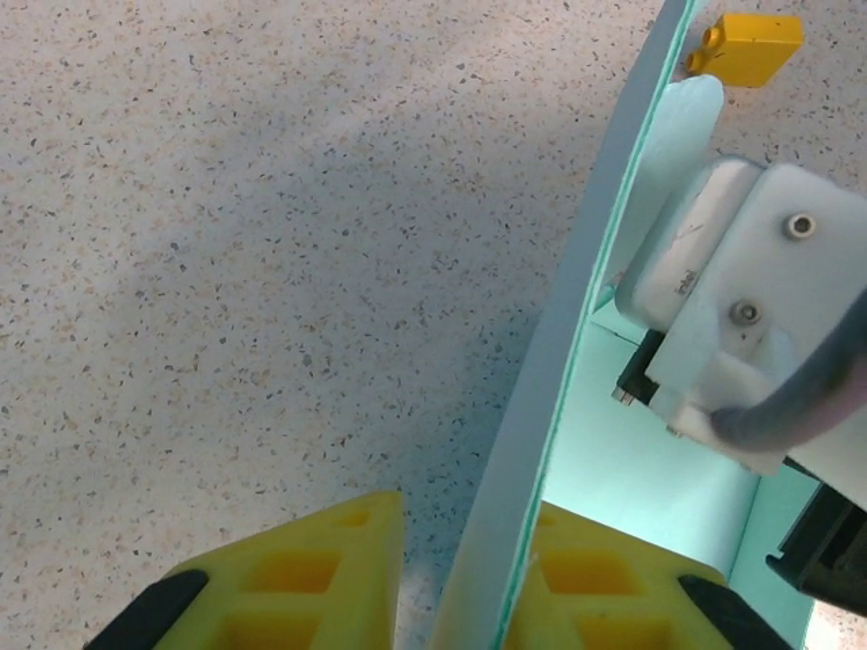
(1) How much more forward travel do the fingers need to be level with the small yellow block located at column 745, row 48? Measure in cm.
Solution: 22.2
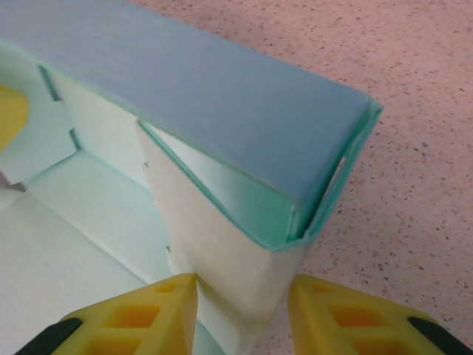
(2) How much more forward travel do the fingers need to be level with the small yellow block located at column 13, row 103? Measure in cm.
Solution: 5.7
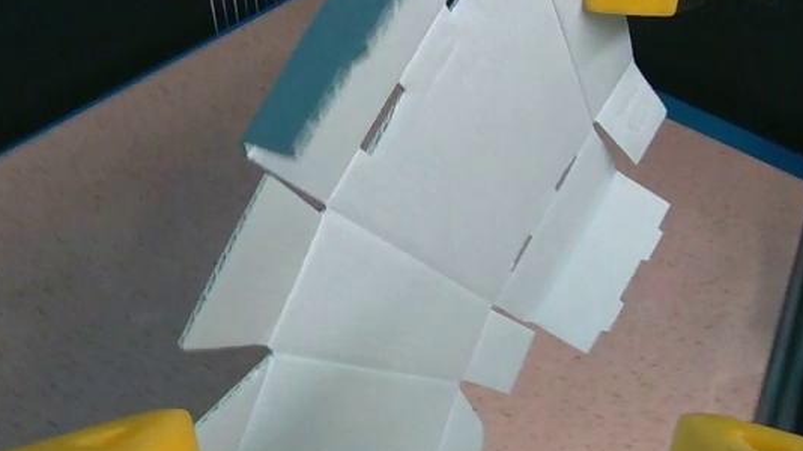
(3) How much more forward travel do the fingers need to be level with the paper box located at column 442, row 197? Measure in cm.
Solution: 11.0
